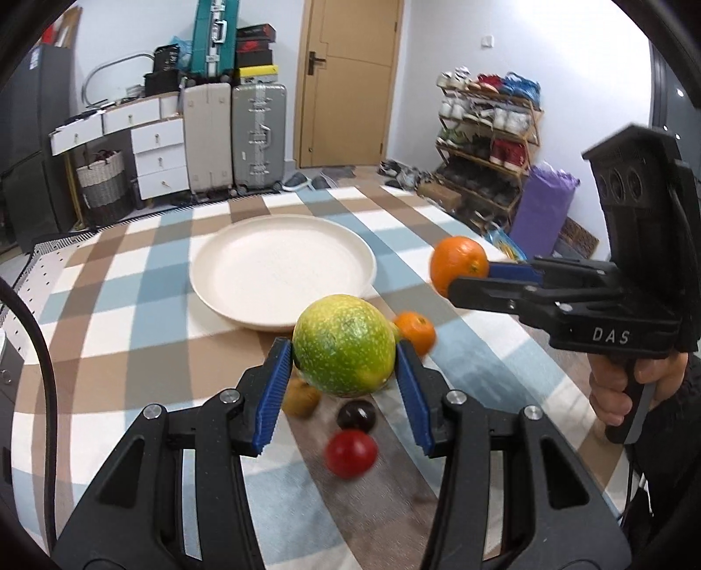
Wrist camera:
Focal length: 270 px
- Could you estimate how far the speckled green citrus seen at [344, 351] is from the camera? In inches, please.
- 4.1 in.
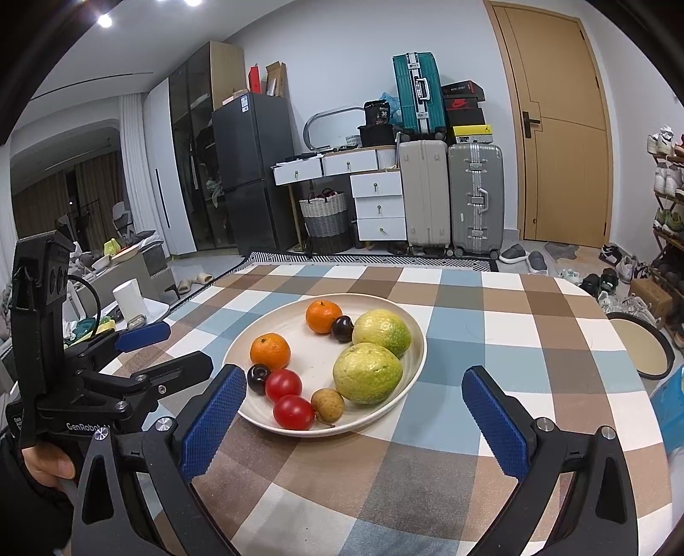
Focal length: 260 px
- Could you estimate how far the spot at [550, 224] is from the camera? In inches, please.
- 71.5 in.
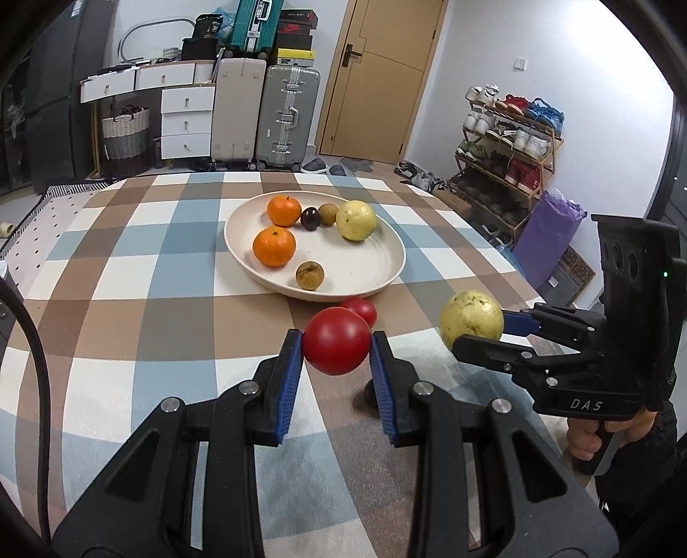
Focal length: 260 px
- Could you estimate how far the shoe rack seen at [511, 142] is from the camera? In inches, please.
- 55.4 in.
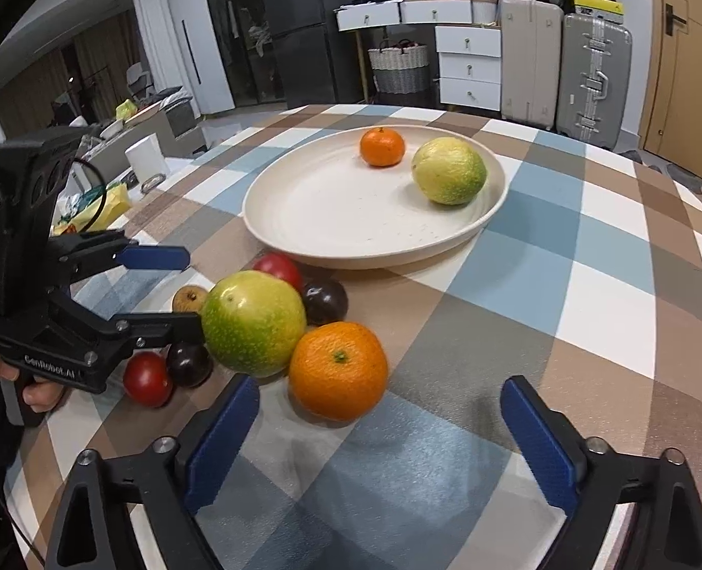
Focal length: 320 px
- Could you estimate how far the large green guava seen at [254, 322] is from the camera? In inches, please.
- 5.2 in.
